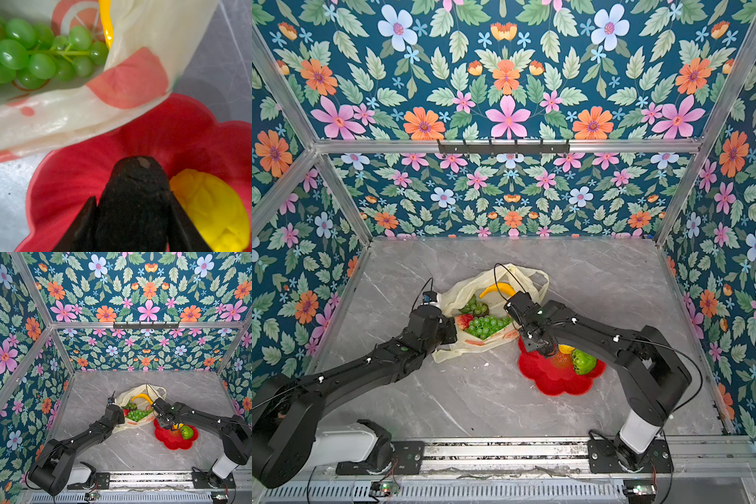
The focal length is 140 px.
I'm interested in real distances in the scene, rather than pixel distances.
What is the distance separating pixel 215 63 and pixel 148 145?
0.121 m

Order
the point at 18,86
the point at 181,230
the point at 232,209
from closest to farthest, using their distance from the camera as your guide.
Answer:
the point at 181,230, the point at 232,209, the point at 18,86

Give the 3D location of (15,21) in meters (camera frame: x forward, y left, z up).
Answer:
(0.100, 0.079, 0.070)

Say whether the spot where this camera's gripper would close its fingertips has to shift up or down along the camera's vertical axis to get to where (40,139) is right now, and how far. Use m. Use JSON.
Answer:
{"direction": "up", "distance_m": 0.042}

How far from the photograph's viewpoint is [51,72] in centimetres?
11.0

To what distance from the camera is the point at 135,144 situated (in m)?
0.146

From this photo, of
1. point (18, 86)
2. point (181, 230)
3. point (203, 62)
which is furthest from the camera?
point (203, 62)

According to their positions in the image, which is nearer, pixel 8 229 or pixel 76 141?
pixel 76 141

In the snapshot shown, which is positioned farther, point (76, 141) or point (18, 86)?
point (18, 86)

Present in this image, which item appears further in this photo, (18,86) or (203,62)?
(203,62)

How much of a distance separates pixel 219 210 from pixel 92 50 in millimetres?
160

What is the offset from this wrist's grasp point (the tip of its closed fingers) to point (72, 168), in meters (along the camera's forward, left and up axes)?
(0.026, 0.046, 0.014)

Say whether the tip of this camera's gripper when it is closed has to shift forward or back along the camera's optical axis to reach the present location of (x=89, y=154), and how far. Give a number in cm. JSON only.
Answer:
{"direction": "forward", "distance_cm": 2.8}

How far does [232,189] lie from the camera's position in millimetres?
118

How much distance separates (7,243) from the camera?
0.490 ft

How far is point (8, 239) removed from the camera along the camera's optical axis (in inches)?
5.87

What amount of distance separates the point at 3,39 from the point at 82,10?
7.4 cm

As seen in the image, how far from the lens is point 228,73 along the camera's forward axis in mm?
168

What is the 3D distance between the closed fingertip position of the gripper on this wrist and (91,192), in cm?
6.5

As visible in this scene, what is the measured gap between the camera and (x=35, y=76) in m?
0.110

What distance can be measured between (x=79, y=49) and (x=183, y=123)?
110 millimetres

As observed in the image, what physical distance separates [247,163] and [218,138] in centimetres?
4.3

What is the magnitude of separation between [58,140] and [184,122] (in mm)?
102

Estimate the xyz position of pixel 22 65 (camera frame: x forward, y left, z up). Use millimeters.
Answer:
(100, 73, 40)

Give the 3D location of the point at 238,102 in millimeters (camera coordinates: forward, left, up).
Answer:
(175, -142, 27)

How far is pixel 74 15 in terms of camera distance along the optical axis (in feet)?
0.436

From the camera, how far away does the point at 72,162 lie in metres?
0.116
